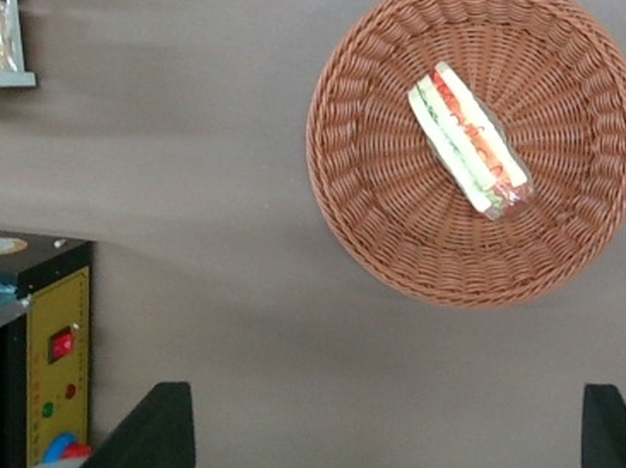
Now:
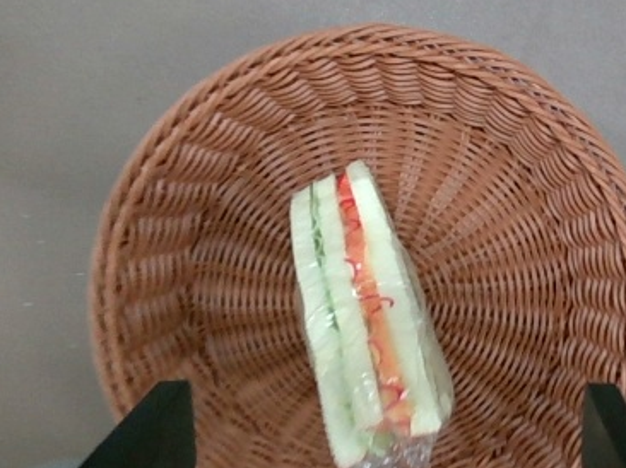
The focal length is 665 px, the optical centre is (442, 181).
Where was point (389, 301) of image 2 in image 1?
[481, 128]
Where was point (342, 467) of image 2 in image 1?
[482, 211]
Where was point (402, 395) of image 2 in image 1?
[503, 169]
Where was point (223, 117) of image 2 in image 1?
[357, 57]
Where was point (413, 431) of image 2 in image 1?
[514, 185]
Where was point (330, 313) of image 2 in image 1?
[451, 144]
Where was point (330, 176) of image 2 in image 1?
[426, 76]
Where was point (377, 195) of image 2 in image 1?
[457, 76]
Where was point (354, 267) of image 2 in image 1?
[457, 117]
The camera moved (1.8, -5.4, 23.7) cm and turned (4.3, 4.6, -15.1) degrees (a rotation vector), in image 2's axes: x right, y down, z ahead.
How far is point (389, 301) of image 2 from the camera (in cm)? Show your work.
Same point in image 1: (481, 128)
Lens distortion: small
Without the rotation = (481, 128) rotated by (-4.3, -4.6, 15.1) degrees = (434, 182)
Shift in y = 182 − 301 = -119 px
Pixels from centre = 182 − 181 = 1 px
Depth = (focal length × move down − pixels from centre × move ahead) ÷ shift = (665 × (-5.4) − 1 × 23.7) ÷ (-119) = (-3591 − 23.7) ÷ (-119) = -3614.7 ÷ (-119) = 30.4 cm
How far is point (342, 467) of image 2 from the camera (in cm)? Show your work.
Same point in image 1: (482, 211)
Lens distortion: small
Without the rotation = (482, 211) rotated by (-4.3, -4.6, 15.1) degrees = (413, 263)
Shift in y = 263 − 467 = -204 px
Pixels from centre = 263 − 181 = 82 px
Depth = (focal length × move down − pixels from centre × move ahead) ÷ shift = (665 × (-5.4) − 82 × 23.7) ÷ (-204) = (-3591 − 1943.4) ÷ (-204) = -5534.4 ÷ (-204) = 27.1 cm
